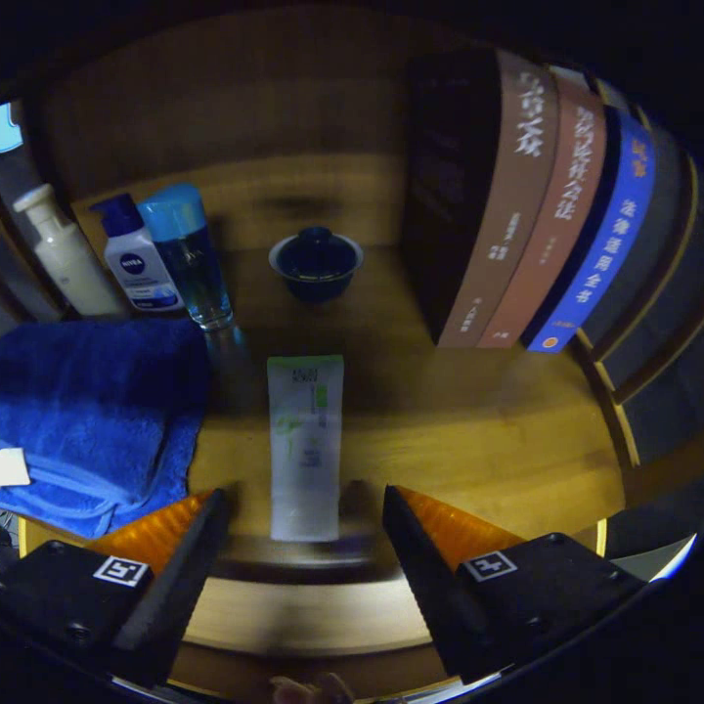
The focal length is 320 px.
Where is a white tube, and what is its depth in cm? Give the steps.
Position in the image: (307, 444)
Edge pixels: (271, 449), (340, 449)
Size in the image = 340 - 271 = 69 px
Physical size ~ 4.5 cm
Distance = focal length * physical size / size in the image = 320 * 4.5 / 69 = 20.9 cm
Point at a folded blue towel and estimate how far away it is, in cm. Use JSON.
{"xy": [93, 419], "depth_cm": 15.2}
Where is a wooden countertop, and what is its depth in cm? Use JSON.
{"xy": [455, 419], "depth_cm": 20.5}
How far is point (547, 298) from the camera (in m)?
0.18
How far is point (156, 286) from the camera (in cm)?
25.2
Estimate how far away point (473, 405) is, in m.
0.21
